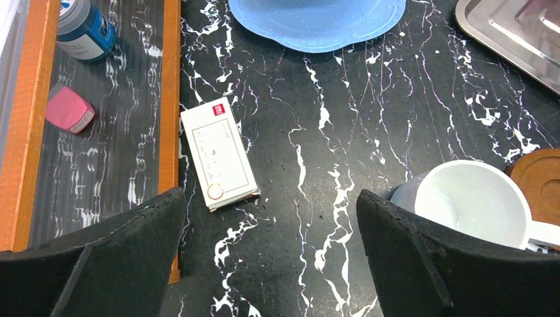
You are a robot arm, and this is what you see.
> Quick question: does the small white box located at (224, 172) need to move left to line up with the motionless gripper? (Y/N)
N.
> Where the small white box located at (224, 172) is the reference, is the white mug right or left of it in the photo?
Right.
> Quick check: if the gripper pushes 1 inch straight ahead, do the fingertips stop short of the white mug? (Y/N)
Y.
